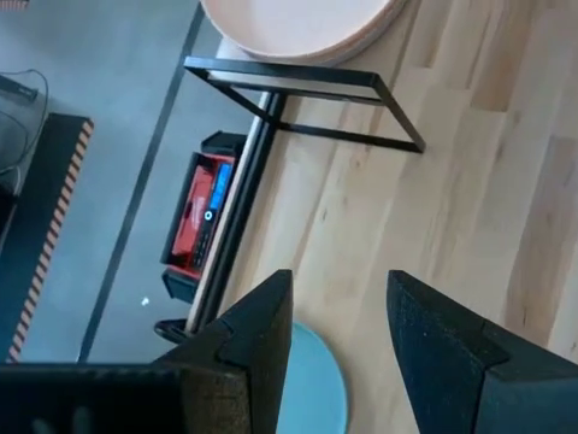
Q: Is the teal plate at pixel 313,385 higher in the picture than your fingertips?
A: no
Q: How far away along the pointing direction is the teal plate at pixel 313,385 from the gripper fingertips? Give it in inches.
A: 9.9
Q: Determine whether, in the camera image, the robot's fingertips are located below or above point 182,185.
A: below
